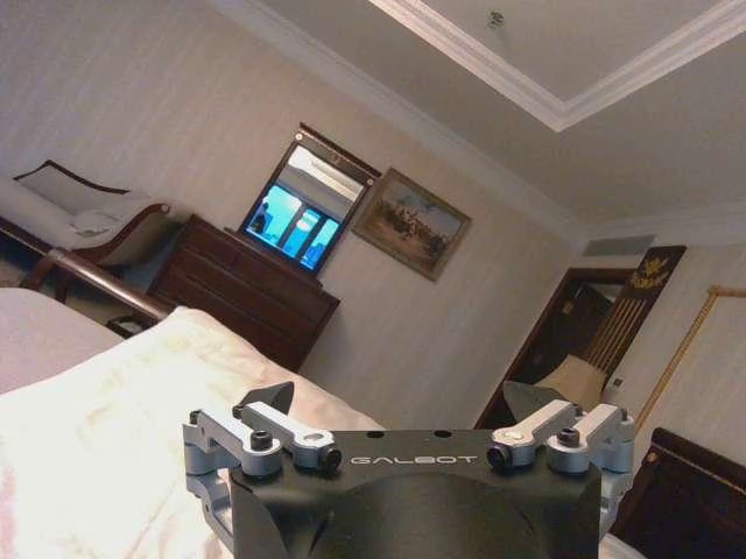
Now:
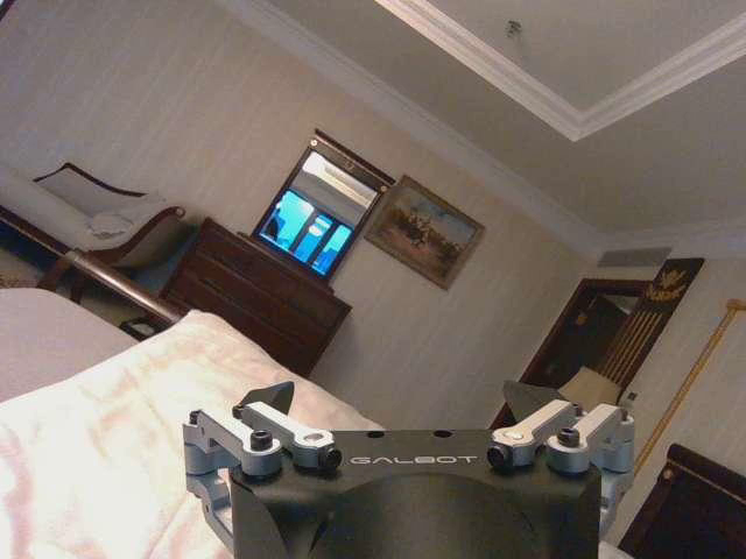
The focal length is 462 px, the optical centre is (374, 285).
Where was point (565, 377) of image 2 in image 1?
[552, 366]
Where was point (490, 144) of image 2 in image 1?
[475, 136]
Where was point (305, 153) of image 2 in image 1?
[291, 147]
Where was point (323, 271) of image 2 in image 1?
[311, 266]
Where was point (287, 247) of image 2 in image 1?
[275, 242]
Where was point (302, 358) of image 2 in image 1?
[291, 352]
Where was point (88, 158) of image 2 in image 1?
[69, 156]
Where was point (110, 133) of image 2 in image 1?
[91, 129]
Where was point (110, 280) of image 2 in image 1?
[94, 278]
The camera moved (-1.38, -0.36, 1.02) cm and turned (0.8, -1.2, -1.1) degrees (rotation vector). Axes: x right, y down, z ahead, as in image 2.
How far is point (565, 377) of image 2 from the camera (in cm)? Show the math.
Match in image 1: (552, 366)
Lens distortion: small
With the camera's turn undone = (552, 366) rotated by (-0.8, 1.2, 1.1) degrees = (562, 377)
Disparity in x = 562 - 565 = -3 px, too small to triangulate
Depth ≈ 349.4 cm
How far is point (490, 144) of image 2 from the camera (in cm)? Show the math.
Match in image 1: (475, 136)
Lens distortion: small
With the camera's turn undone = (475, 136) rotated by (-0.8, 1.2, 1.1) degrees = (488, 144)
Disparity in x = 488 - 490 = -2 px, too small to triangulate
Depth ≈ 354.7 cm
